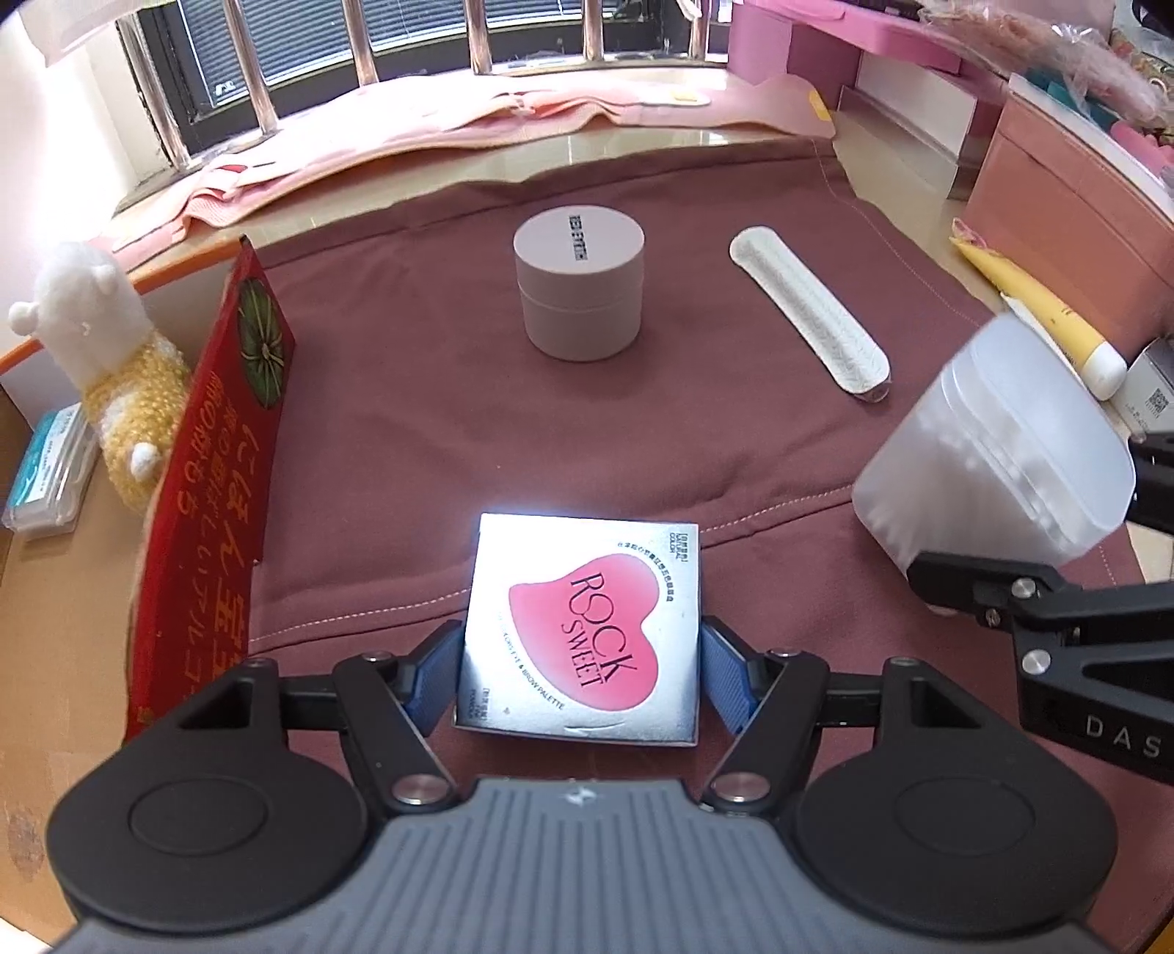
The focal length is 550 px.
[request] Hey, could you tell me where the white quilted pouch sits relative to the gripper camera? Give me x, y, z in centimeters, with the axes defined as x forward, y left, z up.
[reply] (24.2, -11.2, 8.9)
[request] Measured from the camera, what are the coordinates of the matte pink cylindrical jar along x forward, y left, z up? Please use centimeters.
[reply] (20.8, 0.1, 8.1)
